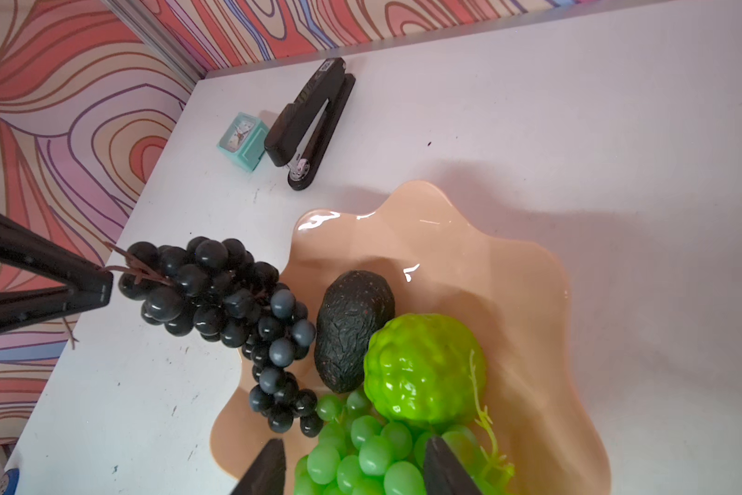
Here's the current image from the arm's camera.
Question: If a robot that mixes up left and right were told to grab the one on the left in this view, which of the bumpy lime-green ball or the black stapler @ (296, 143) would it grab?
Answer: The bumpy lime-green ball

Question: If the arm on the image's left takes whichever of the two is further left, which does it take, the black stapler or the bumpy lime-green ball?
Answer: The black stapler

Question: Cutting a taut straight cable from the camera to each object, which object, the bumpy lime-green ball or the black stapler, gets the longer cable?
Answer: The black stapler

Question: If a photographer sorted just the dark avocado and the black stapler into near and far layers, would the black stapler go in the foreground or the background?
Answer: The background

